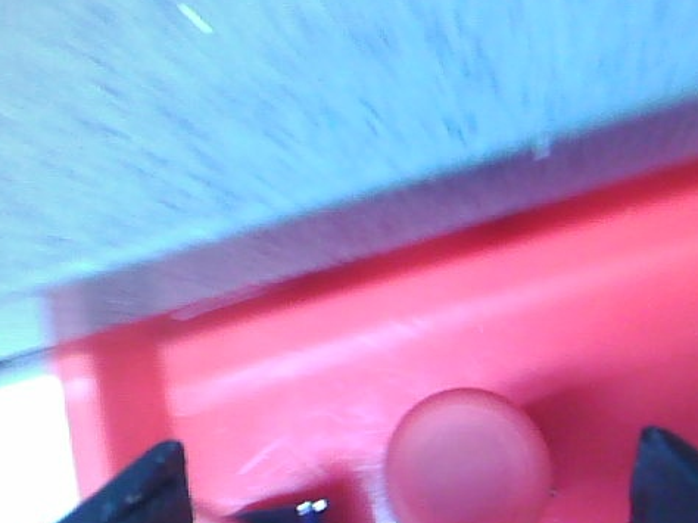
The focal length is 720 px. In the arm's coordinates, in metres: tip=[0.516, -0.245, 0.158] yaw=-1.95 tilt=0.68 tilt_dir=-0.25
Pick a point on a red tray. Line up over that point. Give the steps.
Red tray: pixel (679, 310)
Spot straight below the gripper: (449, 502)
Error right in the picture: about 0.073 m
Error up in the picture: about 0.061 m
Picture right, in the arm's axes = (cos(yaw), sin(yaw)) = (cos(-1.95), sin(-1.95)) = (-0.370, -0.929)
Picture up, in the arm's axes = (-sin(yaw), cos(yaw)) = (0.929, -0.370)
Move = error right * picture right + error up * picture up = 0.073 * (-0.370, -0.929) + 0.061 * (0.929, -0.370) = (0.030, -0.090) m
New position = tip + move = (0.516, -0.245) + (0.030, -0.090) = (0.546, -0.335) m
Distance to move = sqrt(0.030^2 + (-0.090)^2) = 0.095 m
Lined up before the move (within 0.02 m)? 0.095 >= 0.02, so no
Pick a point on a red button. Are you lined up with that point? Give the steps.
Red button: pixel (469, 469)
Spot straight below the gripper: (449, 502)
Error right in the picture: about 0.005 m
Error up in the picture: about 0.007 m
Picture right, in the arm's axes = (cos(yaw), sin(yaw)) = (cos(-1.95), sin(-1.95)) = (-0.370, -0.929)
Picture up, in the arm's axes = (-sin(yaw), cos(yaw)) = (0.929, -0.370)
Move = error right * picture right + error up * picture up = 0.005 * (-0.370, -0.929) + 0.007 * (0.929, -0.370) = (0.005, -0.007) m
New position = tip + move = (0.516, -0.245) + (0.005, -0.007) = (0.521, -0.252) m
Distance to move = sqrt(0.005^2 + (-0.007)^2) = 0.009 m
Lined up (within 0.02 m)? 0.009 < 0.02, so yes
